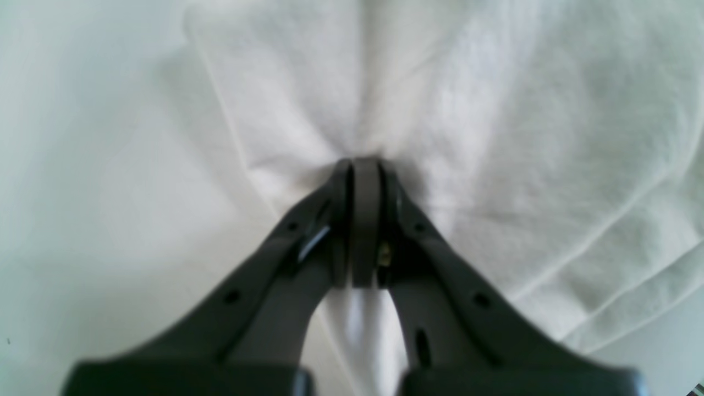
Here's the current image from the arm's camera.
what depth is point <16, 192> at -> 12.1 cm
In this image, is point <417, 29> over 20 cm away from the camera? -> No
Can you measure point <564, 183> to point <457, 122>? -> 5.0 cm
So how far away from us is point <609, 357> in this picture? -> 12.8 cm
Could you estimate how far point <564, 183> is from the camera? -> 11.9 cm
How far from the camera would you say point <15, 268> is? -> 12.6 cm
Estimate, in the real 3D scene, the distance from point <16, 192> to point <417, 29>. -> 17.5 cm
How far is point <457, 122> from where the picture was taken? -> 11.7 cm
